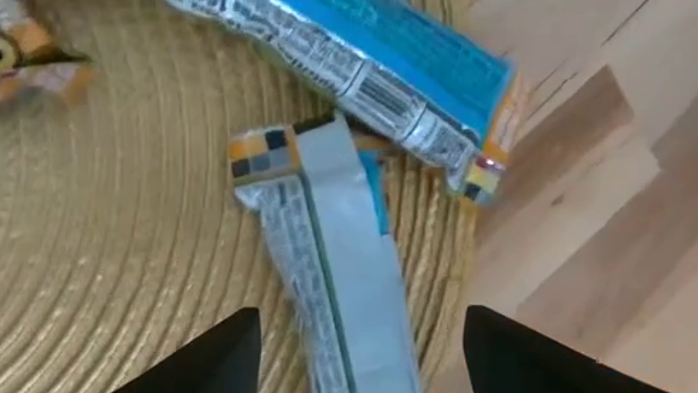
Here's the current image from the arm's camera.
Tell me how far the end effector's fingertips are from the silver-blue bar @ (341,292). Use cm.
My estimate: 0.9 centimeters.
